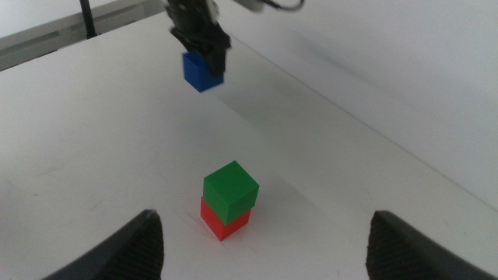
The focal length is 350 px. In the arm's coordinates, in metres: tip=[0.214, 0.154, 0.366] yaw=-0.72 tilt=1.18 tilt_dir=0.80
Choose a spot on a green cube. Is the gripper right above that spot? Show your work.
Green cube: at (230, 186)
Going straight down, the gripper lands: below the picture
Error right in the picture ≈ 0.000 m
Error up in the picture ≈ 0.212 m
Picture right, in the arm's axes = (cos(yaw), sin(yaw)) = (cos(-0.72), sin(-0.72)) = (0.752, -0.659)
Picture up, in the arm's axes = (-sin(yaw), cos(yaw)) = (0.659, 0.752)
Move = error right · picture right + error up · picture up = 0.000 · (0.752, -0.659) + 0.212 · (0.659, 0.752) = (0.140, 0.159) m
Goal = tip + move = (0.214, 0.154) + (0.140, 0.159) = (0.354, 0.313) m
Length of the move = √(0.140² + 0.159²) = 0.212 m
Lined up (within 0.02 m)? 0.212 ≥ 0.02, so no
